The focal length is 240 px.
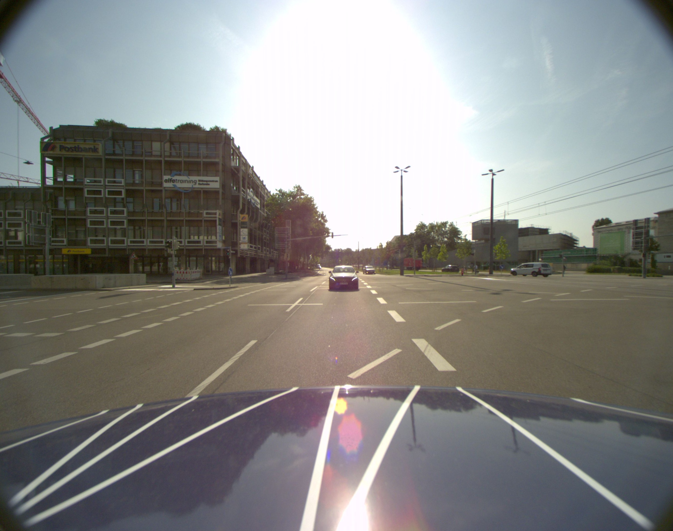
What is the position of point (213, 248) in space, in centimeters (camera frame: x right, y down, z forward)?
(-1779, -276, 3382)

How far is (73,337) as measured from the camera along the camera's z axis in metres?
5.90

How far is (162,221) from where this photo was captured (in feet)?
109

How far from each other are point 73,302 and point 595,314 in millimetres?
20395

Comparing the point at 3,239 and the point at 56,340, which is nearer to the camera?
the point at 56,340

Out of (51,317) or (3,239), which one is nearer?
(51,317)

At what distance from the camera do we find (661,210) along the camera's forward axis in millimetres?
79668

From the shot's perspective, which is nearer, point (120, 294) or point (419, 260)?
point (120, 294)

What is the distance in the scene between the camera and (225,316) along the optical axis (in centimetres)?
786

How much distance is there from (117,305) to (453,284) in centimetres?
1902

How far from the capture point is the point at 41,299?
1175 centimetres

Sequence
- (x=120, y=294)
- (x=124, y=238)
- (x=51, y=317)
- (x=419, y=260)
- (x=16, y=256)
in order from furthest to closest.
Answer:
(x=419, y=260), (x=16, y=256), (x=124, y=238), (x=120, y=294), (x=51, y=317)

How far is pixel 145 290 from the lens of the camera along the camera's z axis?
15.5 meters

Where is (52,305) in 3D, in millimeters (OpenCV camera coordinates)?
(-12355, 1622, 10214)

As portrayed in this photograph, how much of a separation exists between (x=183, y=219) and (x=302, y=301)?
30607 millimetres

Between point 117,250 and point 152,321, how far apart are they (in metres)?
36.1

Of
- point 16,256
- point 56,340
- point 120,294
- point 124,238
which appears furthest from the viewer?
point 16,256

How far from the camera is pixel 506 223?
200 feet

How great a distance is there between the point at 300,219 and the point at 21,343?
1414 inches

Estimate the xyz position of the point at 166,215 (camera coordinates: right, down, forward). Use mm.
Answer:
(-23922, -7427, 33042)

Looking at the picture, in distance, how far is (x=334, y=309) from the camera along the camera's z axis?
8.79 metres

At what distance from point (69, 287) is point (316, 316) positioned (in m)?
17.0

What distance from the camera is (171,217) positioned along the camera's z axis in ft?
109
